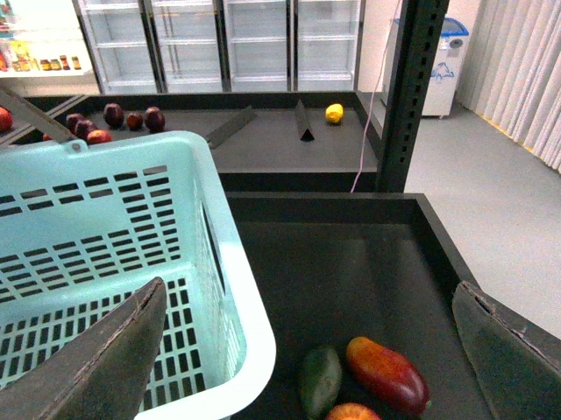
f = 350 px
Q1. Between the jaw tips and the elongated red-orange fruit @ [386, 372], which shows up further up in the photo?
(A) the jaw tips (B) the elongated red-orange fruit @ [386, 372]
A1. (A)

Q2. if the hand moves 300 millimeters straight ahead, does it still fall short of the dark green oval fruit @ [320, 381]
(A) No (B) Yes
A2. (A)

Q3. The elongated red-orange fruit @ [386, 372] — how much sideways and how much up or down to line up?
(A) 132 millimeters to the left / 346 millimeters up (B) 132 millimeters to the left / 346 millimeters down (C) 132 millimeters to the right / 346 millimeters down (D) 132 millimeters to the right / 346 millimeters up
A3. (C)

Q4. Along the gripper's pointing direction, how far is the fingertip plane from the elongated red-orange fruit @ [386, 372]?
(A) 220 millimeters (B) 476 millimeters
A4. (A)

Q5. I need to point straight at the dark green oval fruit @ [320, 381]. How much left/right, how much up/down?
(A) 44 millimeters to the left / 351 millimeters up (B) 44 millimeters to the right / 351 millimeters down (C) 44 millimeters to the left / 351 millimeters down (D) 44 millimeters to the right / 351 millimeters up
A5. (B)

